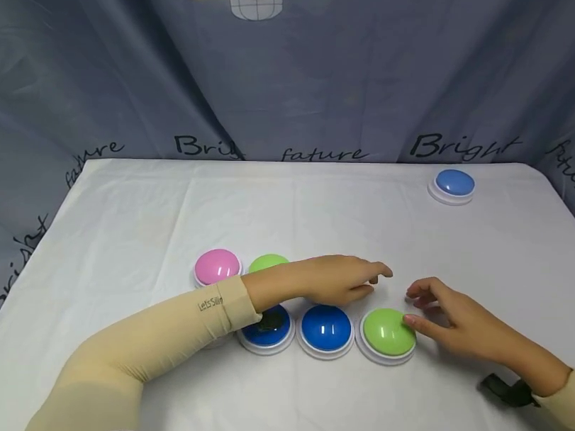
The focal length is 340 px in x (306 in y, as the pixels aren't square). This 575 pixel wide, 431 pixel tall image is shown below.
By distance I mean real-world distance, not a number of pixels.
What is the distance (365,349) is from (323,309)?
0.085 metres

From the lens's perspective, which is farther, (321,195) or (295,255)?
(321,195)

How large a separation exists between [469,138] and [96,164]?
0.819 meters

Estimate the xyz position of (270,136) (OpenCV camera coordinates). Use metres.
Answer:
(-0.035, -0.184, 0.698)

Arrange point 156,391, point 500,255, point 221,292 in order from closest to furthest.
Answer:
point 221,292
point 156,391
point 500,255

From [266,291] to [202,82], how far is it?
0.419m

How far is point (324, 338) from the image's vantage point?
0.494 metres

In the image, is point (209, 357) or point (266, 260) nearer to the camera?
point (209, 357)

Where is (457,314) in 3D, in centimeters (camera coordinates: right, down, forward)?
(21.7, 14.1, 43.5)

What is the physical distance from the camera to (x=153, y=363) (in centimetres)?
35.3

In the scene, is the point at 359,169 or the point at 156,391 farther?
the point at 359,169

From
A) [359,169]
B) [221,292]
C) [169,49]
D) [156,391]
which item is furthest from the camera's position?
[359,169]

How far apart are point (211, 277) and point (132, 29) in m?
0.448

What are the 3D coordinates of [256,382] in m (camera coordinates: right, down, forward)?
(-0.043, 0.256, 0.467)

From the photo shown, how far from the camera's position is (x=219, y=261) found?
55.8cm

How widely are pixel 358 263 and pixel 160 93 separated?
0.490 m

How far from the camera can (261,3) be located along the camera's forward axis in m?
0.491

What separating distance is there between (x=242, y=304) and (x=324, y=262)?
0.131m

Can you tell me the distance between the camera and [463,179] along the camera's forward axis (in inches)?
27.41

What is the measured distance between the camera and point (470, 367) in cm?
47.2

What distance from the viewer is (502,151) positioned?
74.0 cm

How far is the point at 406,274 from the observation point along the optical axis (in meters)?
0.567

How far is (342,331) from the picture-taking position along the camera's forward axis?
0.505m
